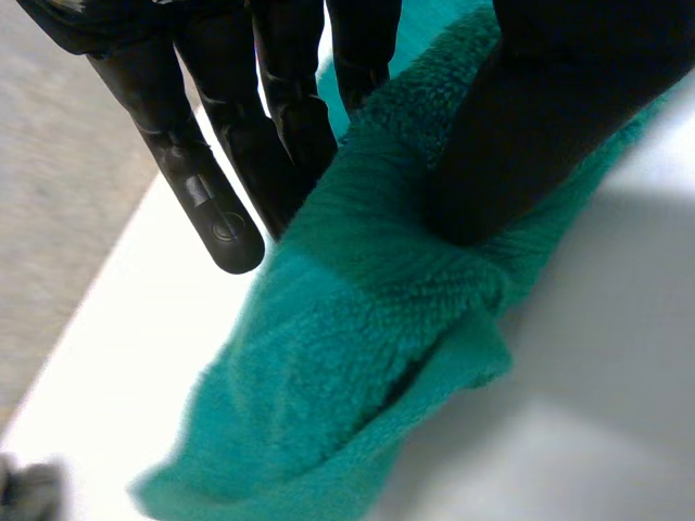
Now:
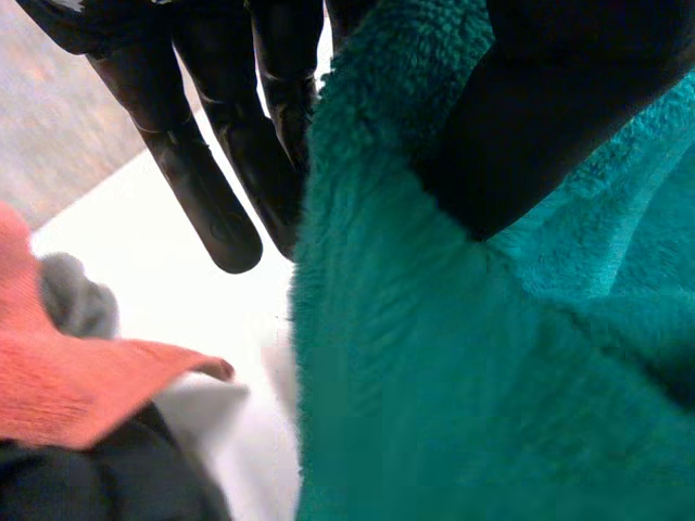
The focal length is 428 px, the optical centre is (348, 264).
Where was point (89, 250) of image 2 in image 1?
[52, 416]
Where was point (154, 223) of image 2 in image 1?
[98, 366]
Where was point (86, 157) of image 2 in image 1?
[38, 311]
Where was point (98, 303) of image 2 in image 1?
[46, 493]
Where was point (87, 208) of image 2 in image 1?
[54, 363]
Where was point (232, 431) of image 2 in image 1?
out of view
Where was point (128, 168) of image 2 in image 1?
[83, 304]
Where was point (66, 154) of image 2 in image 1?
[17, 316]
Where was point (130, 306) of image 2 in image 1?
[76, 488]
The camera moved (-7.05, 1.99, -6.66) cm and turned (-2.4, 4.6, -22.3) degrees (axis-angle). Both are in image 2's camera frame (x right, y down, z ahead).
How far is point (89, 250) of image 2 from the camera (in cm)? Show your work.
Match in image 1: (52, 416)
Lens distortion: small
With the camera's turn undone = (52, 416) rotated by (2.4, -4.6, 22.3) degrees = (-34, 269)
Shift in x = -34 - 89 = -123 px
Pixels from centre = -34 - 348 = -382 px
Depth = (focal length * move right - pixels from centre * move ahead) / shift = (428 * (-7.05) - (-382) * (-6.66)) / (-123) = (-3017.4 - 2544.12) / (-123) = -5561.52 / (-123) = 45.2 cm
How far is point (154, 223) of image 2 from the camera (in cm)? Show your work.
Match in image 1: (98, 366)
Lens distortion: small
With the camera's turn undone = (98, 366) rotated by (2.4, -4.6, 22.3) degrees = (33, 239)
Shift in x = 33 - 154 = -121 px
Pixels from centre = 33 - 348 = -315 px
Depth = (focal length * move right - pixels from centre * move ahead) / shift = (428 * (-7.05) - (-315) * (-6.66)) / (-121) = (-3017.4 - 2097.9) / (-121) = -5115.3 / (-121) = 42.3 cm
